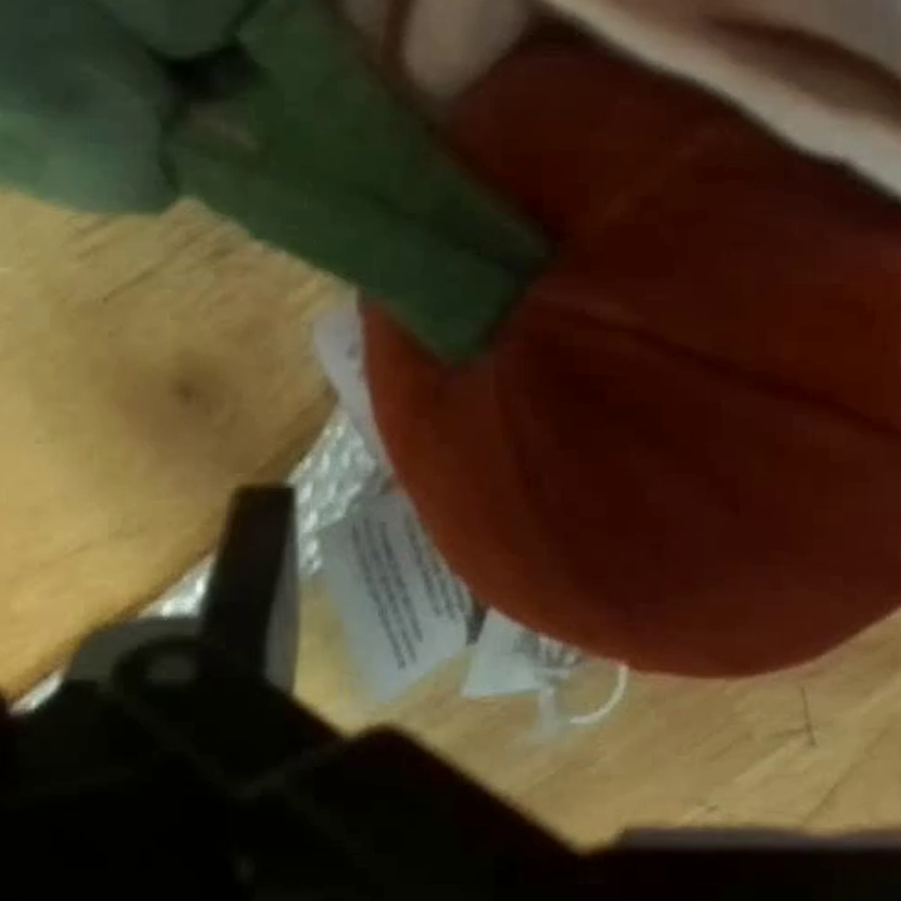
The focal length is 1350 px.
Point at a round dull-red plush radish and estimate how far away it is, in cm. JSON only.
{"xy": [716, 415], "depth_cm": 13.9}
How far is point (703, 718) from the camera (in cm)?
22.4
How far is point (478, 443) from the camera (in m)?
0.149
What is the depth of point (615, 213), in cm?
14.4
